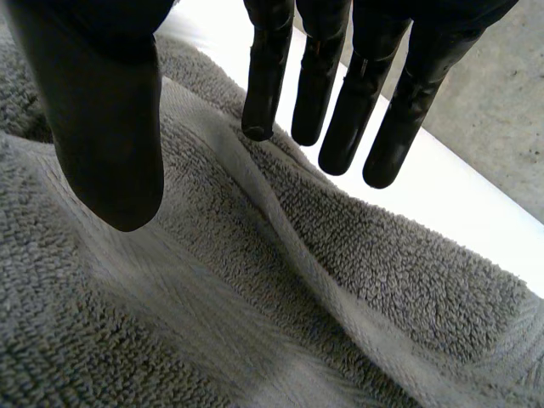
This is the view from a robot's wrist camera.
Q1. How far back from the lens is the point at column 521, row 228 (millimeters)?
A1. 492

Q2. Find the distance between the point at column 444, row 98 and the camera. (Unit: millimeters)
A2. 617

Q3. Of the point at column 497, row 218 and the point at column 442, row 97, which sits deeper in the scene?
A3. point at column 442, row 97

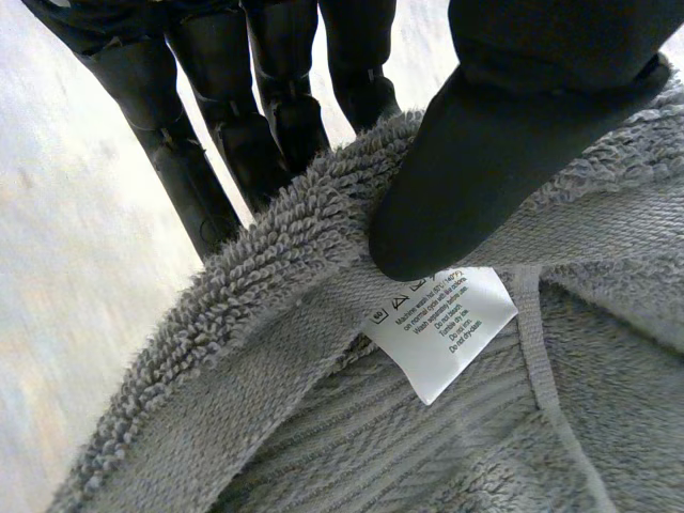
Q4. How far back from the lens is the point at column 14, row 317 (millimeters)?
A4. 464

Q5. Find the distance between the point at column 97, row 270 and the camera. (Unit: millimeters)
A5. 506

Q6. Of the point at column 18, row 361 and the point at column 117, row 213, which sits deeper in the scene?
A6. point at column 117, row 213

